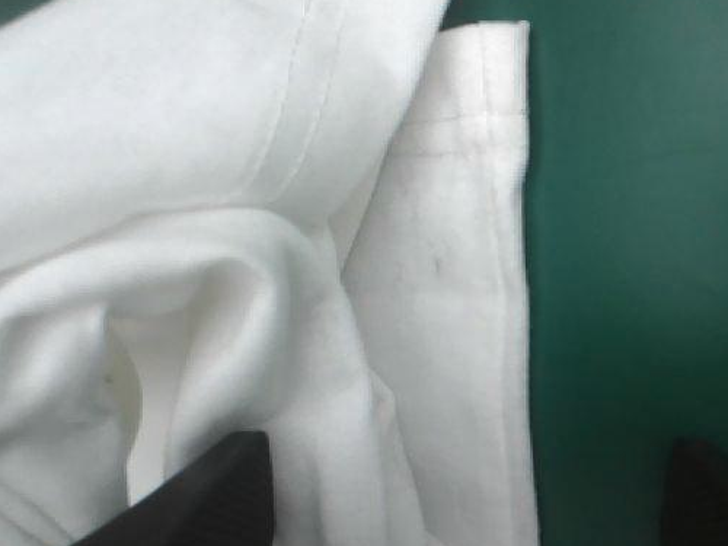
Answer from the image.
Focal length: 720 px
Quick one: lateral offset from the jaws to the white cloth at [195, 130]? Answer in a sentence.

The left-right offset of the white cloth at [195, 130] with respect to the end effector is 1.6 in to the left.

